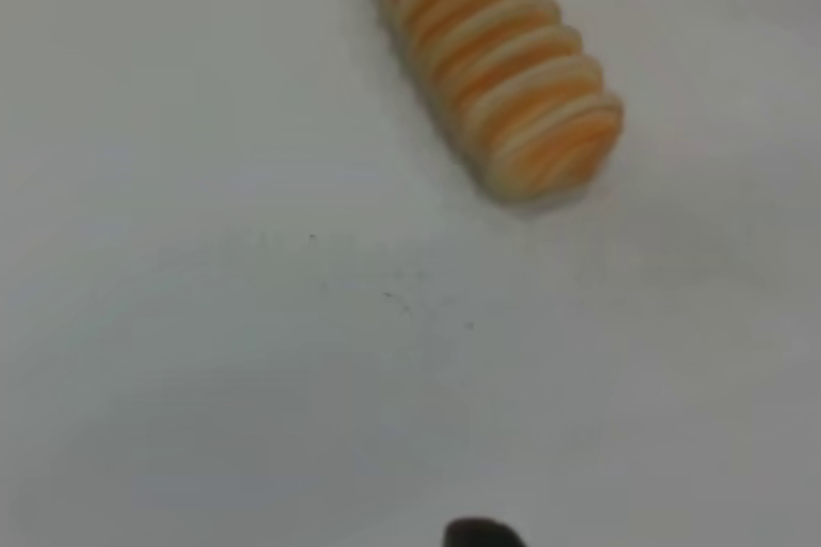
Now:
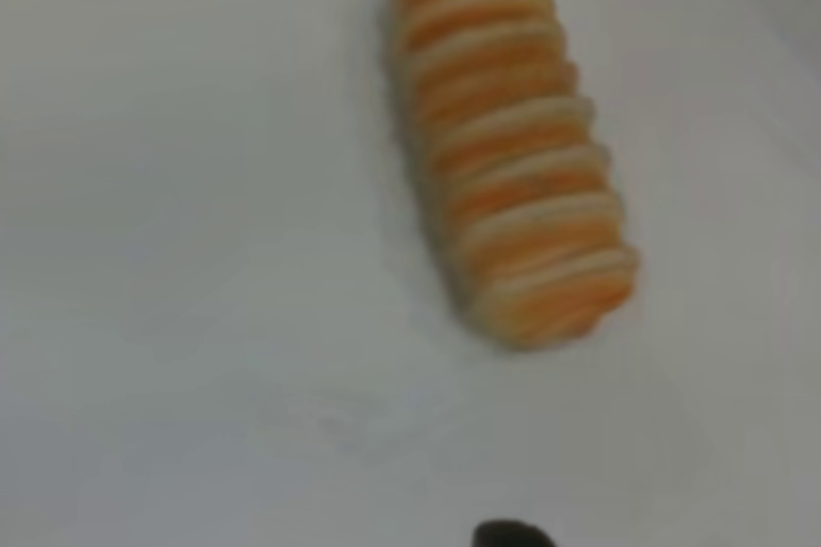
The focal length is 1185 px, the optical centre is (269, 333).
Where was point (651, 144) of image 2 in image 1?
[622, 43]
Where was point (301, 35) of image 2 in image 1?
[322, 32]
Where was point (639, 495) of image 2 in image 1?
[671, 293]
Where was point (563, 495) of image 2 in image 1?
[605, 305]
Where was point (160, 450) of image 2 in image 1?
[268, 334]
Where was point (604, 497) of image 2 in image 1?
[641, 300]
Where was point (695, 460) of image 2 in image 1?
[714, 258]
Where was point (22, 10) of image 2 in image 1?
[108, 63]
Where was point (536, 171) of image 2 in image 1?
[512, 52]
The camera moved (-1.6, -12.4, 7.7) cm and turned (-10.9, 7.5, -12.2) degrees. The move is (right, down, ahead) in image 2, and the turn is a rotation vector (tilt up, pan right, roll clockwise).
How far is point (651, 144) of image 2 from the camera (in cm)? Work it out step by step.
Match in image 1: (622, 43)
Lens distortion: small
Without the rotation = (622, 43) rotated by (10.9, -7.5, 12.2) degrees = (554, -125)
Shift in y = -125 - 144 = -269 px
Pixels from centre = -125 - 333 = -458 px
Depth = (focal length * move down - pixels from centre * move ahead) / shift = (1185 * (-12.4) - (-458) * 7.7) / (-269) = (-14694 - (-3526.6)) / (-269) = -11167.4 / (-269) = 41.5 cm
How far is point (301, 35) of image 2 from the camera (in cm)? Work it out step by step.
Match in image 1: (322, 32)
Lens distortion: small
Without the rotation = (322, 32) rotated by (10.9, -7.5, 12.2) degrees = (258, -219)
Shift in y = -219 - 35 = -254 px
Pixels from centre = -219 - 333 = -552 px
Depth = (focal length * move down - pixels from centre * move ahead) / shift = (1185 * (-12.4) - (-552) * 7.7) / (-254) = (-14694 - (-4250.4)) / (-254) = -10443.6 / (-254) = 41.1 cm
